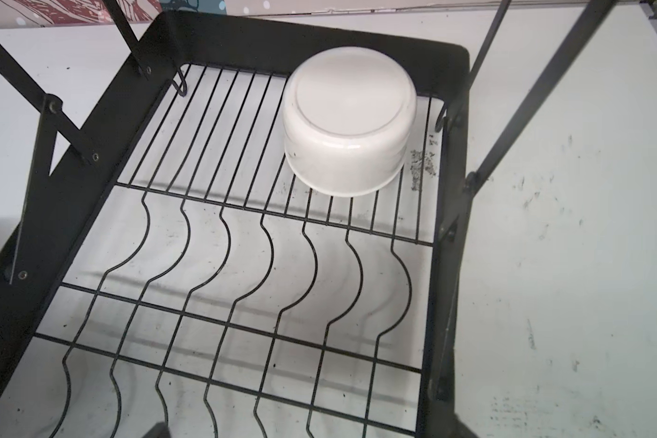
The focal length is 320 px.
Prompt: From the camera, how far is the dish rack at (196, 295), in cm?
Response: It's about 24.6 centimeters away.

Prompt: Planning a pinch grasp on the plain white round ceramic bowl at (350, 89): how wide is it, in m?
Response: About 0.093 meters.

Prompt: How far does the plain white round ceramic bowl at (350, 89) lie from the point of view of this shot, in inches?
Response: It's about 9.3 inches away.

